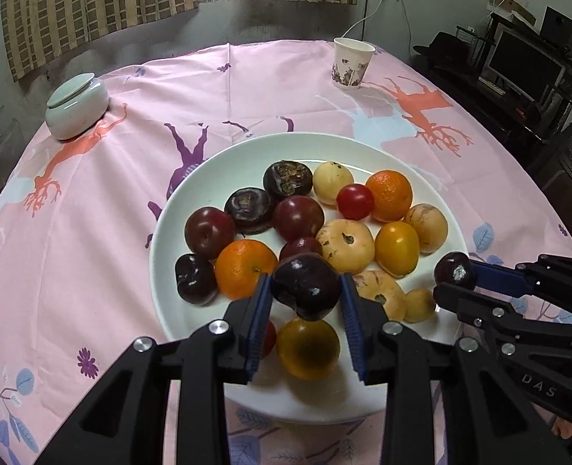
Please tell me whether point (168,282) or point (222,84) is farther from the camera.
point (222,84)

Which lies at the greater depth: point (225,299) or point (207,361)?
point (225,299)

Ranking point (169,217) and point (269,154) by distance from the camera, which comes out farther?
point (269,154)

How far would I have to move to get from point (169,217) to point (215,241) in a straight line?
2.0 inches

